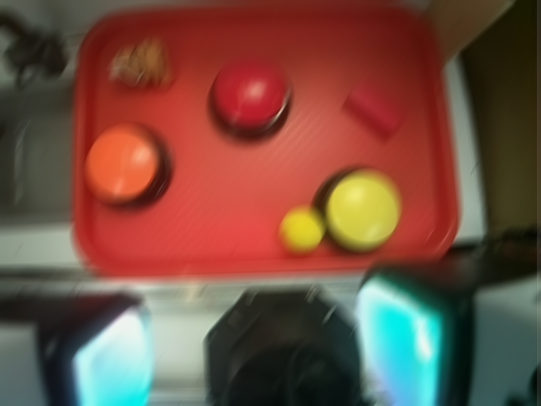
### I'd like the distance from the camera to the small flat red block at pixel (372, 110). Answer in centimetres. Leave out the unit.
31.5

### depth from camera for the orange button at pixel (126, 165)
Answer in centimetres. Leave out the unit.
28.6

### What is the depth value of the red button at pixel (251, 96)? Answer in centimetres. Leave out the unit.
29.3

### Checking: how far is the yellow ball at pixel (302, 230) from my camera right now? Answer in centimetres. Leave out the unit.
28.6

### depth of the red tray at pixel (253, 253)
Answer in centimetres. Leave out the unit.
31.5

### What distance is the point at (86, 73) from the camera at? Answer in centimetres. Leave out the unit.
31.6

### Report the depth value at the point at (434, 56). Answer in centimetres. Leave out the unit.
31.3

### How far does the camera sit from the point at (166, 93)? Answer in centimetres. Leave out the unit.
32.6

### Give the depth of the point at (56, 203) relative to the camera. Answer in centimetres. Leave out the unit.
33.2

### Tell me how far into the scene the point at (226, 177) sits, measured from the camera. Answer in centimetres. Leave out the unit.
31.9

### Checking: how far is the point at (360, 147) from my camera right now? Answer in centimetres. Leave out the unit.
32.4

